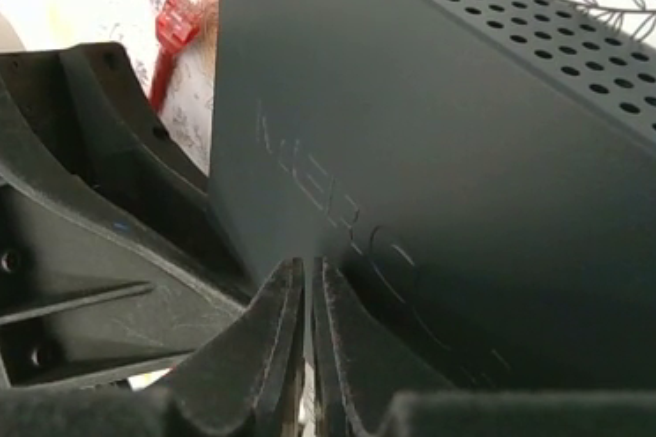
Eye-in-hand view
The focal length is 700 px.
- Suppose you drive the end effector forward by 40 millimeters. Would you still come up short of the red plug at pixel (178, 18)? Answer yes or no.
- yes
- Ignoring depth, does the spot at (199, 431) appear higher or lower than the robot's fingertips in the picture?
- lower
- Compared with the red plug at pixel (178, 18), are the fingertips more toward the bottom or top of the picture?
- bottom
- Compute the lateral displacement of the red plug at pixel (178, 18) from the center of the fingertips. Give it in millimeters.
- 44 millimeters left
